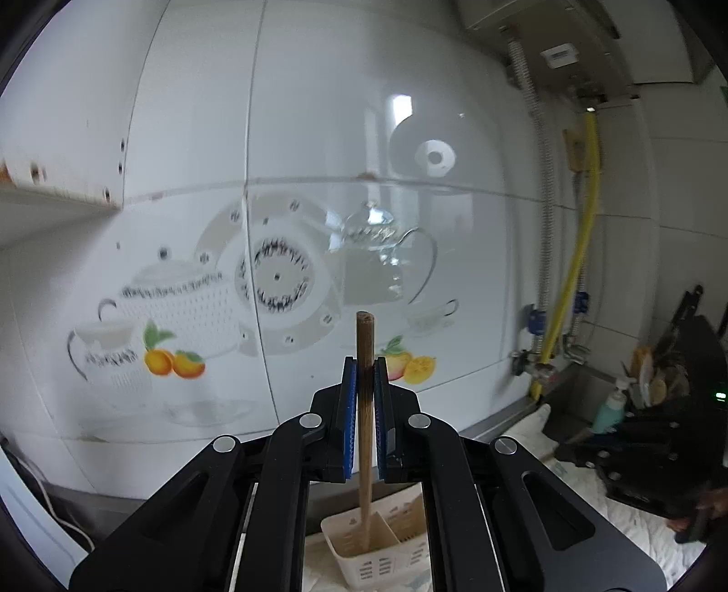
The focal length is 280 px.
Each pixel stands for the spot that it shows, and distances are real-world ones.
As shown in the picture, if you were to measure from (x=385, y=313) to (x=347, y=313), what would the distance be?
1.67 inches

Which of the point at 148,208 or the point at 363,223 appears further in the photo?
the point at 363,223

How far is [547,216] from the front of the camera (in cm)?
31.9

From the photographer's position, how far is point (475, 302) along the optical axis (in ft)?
1.143

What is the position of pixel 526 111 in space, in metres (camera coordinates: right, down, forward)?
(0.267, -0.306, 0.339)

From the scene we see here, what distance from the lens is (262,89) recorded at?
201 mm

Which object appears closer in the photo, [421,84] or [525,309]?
[421,84]

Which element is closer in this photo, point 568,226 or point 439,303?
point 439,303

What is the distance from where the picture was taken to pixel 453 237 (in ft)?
1.034

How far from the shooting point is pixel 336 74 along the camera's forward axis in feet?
0.736

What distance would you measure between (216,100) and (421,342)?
341 millimetres

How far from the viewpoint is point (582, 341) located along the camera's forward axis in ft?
1.705

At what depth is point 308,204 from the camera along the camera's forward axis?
244 millimetres

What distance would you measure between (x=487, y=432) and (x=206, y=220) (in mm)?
485

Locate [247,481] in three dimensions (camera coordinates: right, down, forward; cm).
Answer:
(-3.3, 5.1, 5.9)

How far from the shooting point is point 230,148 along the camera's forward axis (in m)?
0.204

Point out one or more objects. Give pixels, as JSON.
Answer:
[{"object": "white slotted utensil holder", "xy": [364, 569]}, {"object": "long wooden chopstick", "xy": [364, 332]}]

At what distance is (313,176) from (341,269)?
0.306 ft
